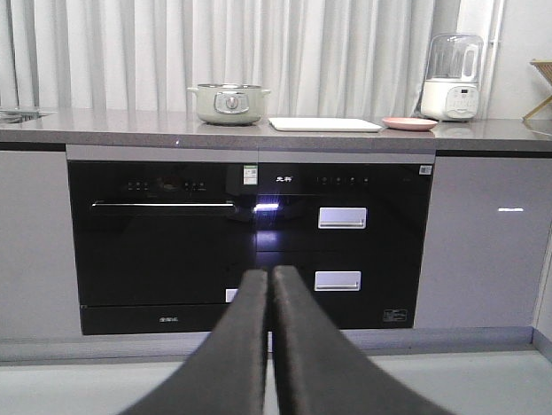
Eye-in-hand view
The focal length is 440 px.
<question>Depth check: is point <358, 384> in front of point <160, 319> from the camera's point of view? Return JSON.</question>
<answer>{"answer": true}</answer>
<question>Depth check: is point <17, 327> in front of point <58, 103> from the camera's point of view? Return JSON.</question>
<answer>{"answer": true}</answer>
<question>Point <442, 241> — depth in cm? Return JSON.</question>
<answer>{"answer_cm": 153}</answer>
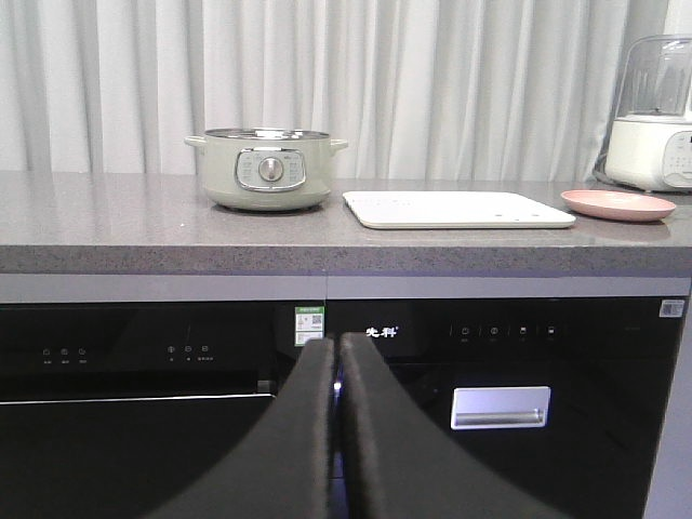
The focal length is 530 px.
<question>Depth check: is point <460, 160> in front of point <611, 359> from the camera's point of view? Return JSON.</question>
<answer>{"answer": false}</answer>
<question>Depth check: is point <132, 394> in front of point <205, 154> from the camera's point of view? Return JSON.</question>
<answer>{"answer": true}</answer>
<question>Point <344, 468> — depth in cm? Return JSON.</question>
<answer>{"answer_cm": 11}</answer>
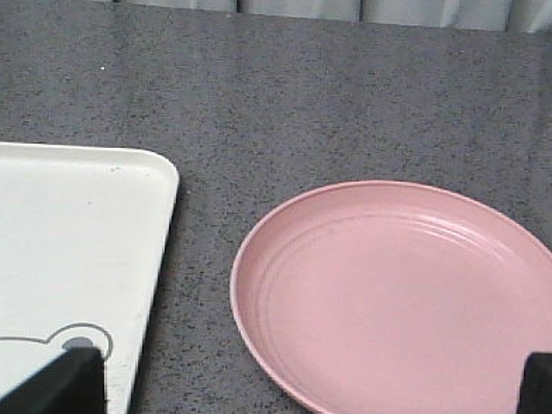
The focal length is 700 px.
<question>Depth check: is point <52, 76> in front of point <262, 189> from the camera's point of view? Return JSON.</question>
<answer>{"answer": false}</answer>
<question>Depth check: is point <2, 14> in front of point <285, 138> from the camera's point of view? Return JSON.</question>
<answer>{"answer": false}</answer>
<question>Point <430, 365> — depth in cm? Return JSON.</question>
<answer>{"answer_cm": 37}</answer>
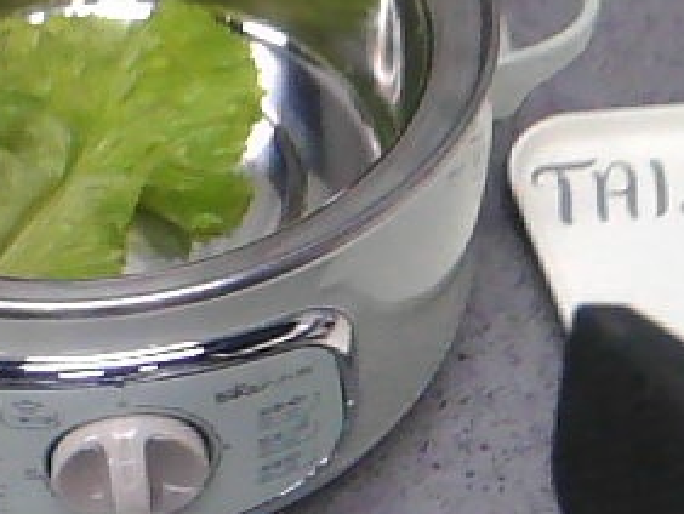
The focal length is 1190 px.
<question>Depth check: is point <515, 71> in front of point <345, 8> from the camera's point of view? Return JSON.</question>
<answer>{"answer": true}</answer>
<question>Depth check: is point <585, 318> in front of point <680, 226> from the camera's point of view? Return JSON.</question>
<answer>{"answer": true}</answer>
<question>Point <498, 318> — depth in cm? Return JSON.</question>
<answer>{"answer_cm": 44}</answer>
